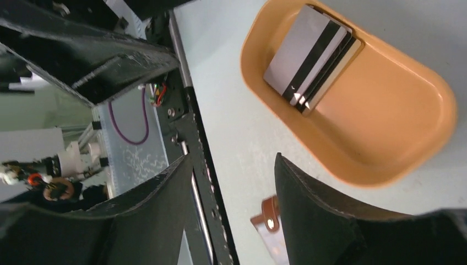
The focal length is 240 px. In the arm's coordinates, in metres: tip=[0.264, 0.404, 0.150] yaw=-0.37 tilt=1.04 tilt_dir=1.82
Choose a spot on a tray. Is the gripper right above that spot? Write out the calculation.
Tray: at (378, 126)
Spot straight below the gripper: (310, 142)
Offset right in the picture ≈ 0.048 m
Offset up in the picture ≈ 0.017 m
Picture right, in the arm's axes = (cos(yaw), sin(yaw)) = (cos(-0.37), sin(-0.37)) = (0.932, -0.362)
Picture up, in the arm's axes = (-sin(yaw), cos(yaw)) = (0.362, 0.932)
Move = offset right · picture right + offset up · picture up = 0.048 · (0.932, -0.362) + 0.017 · (0.362, 0.932) = (0.051, -0.002) m
New position = tip + move = (0.264, 0.404) + (0.051, -0.002) = (0.315, 0.402) m
Distance to move = √(0.051² + (-0.002)²) = 0.051 m
Lined up (within 0.02 m)? 0.051 ≥ 0.02, so no
